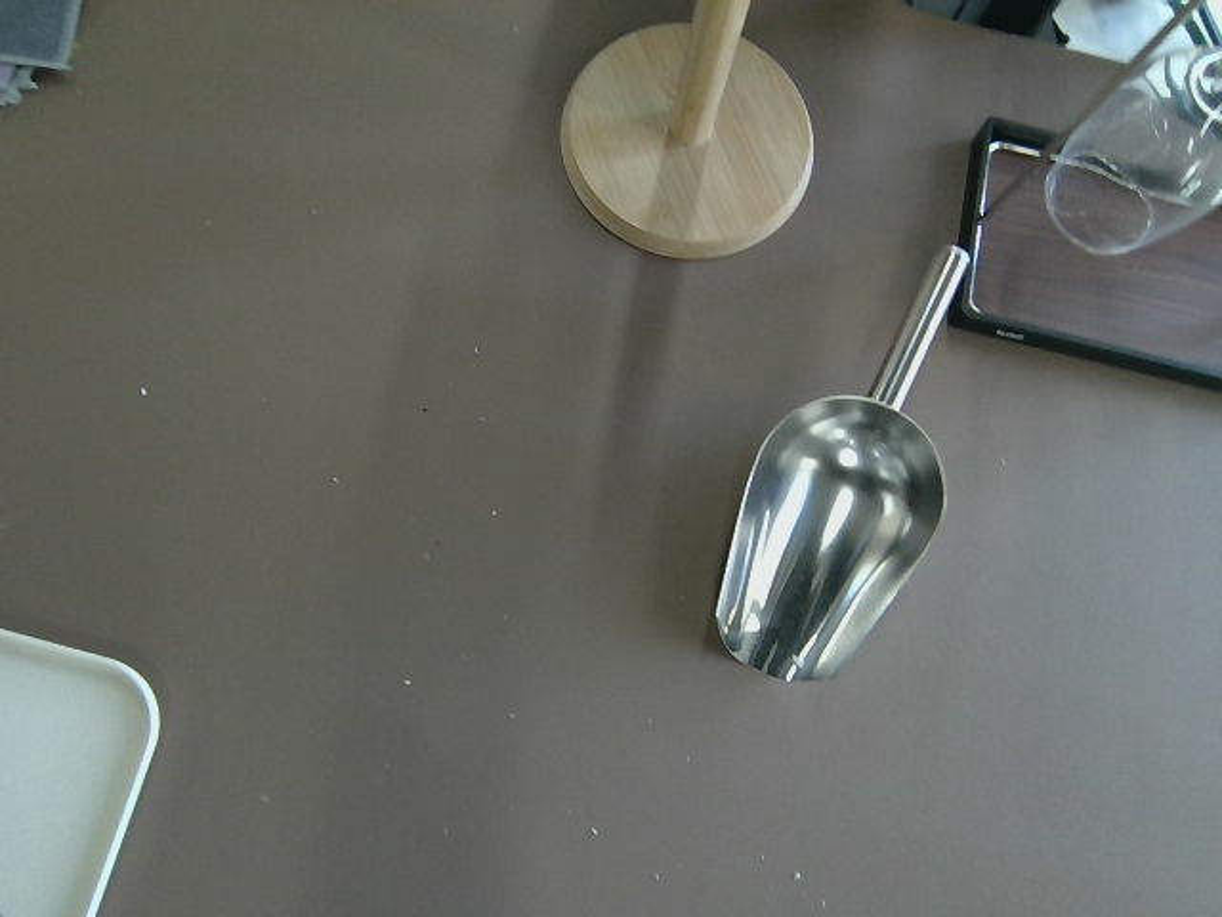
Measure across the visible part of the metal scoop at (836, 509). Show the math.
Physical size ≈ 24.1 cm
Edge pixels: (758, 668), (965, 252)
Size in pixels = √((965 − 758)² + (668 − 252)²) = 465 px
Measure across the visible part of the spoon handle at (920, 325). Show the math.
Physical size ≈ 9.0 cm
Edge pixels: (884, 402), (958, 247)
Size in pixels = √((958 − 884)² + (402 − 247)²) = 172 px
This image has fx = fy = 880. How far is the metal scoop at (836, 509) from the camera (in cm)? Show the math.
Depth = focal length × physical size ÷ size in pixels = 880 × 24.1 ÷ 465 = 45.6 cm
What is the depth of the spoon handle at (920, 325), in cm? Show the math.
Depth = focal length × physical size ÷ size in pixels = 880 × 9.0 ÷ 172 = 46.0 cm
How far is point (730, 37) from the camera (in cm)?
45.1
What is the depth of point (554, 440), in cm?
48.4
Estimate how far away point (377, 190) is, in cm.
51.2
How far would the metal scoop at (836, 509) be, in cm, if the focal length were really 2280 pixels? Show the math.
Depth = focal length × physical size ÷ size in pixels = 2280 × 24.1 ÷ 465 = 118.2 cm
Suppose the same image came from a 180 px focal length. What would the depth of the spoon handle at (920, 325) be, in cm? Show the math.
Depth = focal length × physical size ÷ size in pixels = 180 × 9.0 ÷ 172 = 9.4 cm
